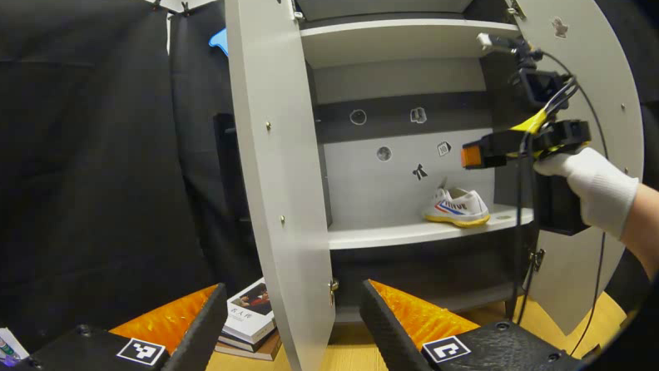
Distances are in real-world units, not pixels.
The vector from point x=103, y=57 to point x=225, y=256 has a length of 0.89 m.
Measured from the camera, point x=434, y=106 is 0.61 m away.
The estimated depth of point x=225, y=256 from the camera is 0.88 m.
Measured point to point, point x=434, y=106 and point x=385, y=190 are 0.27 m apart.
